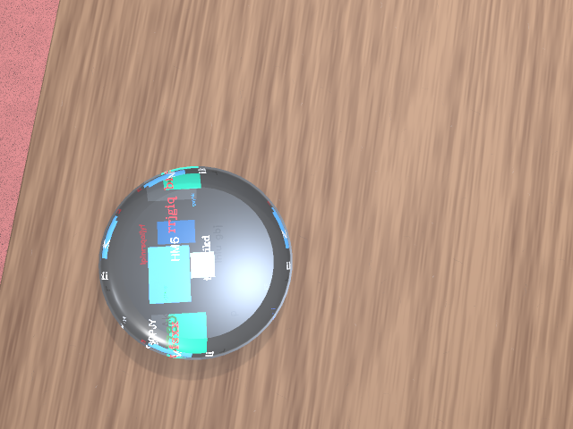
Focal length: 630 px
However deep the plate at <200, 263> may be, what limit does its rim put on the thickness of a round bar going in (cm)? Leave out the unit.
18.7
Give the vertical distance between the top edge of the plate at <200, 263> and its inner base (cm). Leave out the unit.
1.5
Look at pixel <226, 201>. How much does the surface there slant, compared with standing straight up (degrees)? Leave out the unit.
90
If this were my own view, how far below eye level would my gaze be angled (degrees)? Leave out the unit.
83
